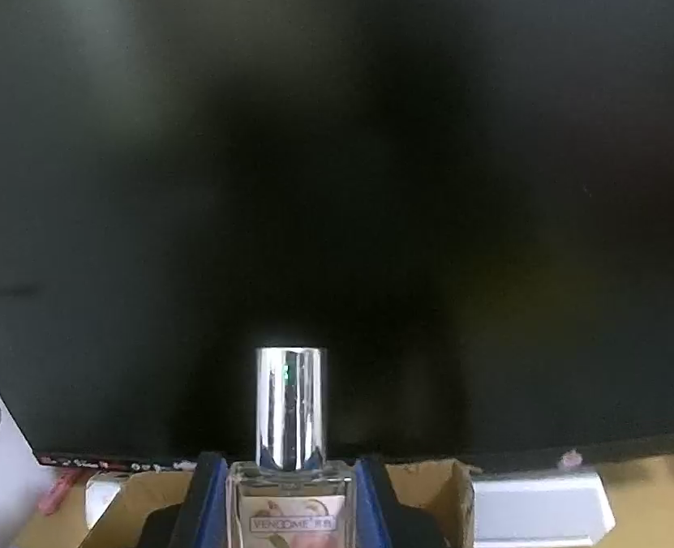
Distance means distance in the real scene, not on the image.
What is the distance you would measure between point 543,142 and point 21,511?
1.969 ft

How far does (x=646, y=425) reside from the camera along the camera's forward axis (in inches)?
10.07

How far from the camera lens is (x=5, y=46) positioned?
8.73 inches

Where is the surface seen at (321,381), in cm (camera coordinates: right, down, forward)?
(-0.4, 2.7, 12.3)

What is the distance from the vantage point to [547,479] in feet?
0.980

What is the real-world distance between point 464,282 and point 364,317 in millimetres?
55

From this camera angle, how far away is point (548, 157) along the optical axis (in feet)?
0.688

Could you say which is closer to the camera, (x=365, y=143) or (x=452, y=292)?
(x=365, y=143)

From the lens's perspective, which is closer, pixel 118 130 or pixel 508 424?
pixel 118 130

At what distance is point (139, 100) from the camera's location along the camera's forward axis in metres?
0.229

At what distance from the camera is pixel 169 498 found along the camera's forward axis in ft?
1.085

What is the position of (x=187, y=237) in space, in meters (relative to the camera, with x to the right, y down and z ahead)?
(-0.078, -0.021, 0.257)

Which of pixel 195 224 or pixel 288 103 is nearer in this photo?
pixel 288 103

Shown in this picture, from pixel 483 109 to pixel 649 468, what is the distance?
0.354 metres

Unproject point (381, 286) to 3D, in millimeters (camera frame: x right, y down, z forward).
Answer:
(22, 6, 251)

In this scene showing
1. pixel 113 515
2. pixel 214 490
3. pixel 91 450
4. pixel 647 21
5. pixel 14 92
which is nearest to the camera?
pixel 214 490

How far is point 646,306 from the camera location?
0.228 meters

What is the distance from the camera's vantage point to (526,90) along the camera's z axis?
0.654 feet

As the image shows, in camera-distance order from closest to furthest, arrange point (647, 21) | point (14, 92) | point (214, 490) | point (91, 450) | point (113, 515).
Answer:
1. point (214, 490)
2. point (647, 21)
3. point (14, 92)
4. point (113, 515)
5. point (91, 450)

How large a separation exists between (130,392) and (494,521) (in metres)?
0.273

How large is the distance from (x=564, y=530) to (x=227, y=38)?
1.212ft

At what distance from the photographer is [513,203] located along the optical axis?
0.222 metres

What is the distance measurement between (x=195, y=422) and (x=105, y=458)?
0.109 m
